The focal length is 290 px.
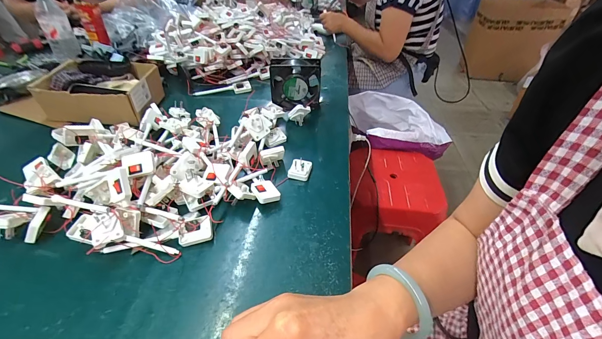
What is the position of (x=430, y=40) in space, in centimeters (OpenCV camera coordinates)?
(49.2, -48.8, 109.6)

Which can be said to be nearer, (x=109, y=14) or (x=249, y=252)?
(x=249, y=252)

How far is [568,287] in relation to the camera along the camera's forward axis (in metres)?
0.18

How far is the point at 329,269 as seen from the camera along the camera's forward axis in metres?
0.39

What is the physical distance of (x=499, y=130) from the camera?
1945 mm

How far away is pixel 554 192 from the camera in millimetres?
197

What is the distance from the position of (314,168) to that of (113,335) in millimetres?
381

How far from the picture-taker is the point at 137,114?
2.127ft

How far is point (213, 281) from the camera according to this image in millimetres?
383

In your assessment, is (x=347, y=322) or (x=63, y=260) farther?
(x=63, y=260)

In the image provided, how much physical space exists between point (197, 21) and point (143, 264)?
0.73m

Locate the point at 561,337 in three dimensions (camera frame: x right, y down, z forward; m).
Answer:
(0.158, 0.102, 0.176)

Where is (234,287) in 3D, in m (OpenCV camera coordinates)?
(-0.087, 0.153, 0.377)

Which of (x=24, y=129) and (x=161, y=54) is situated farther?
(x=161, y=54)

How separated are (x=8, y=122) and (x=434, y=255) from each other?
93.0cm

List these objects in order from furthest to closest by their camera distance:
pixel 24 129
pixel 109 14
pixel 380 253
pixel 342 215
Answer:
pixel 380 253
pixel 109 14
pixel 24 129
pixel 342 215

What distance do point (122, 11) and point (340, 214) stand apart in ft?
3.41

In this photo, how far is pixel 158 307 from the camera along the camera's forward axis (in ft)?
1.17

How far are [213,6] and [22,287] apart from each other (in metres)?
1.46

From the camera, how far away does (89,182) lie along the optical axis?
1.496ft

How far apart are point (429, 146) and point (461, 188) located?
888 millimetres

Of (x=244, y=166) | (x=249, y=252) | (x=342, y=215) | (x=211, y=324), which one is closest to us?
(x=211, y=324)

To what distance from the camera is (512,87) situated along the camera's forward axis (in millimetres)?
2312
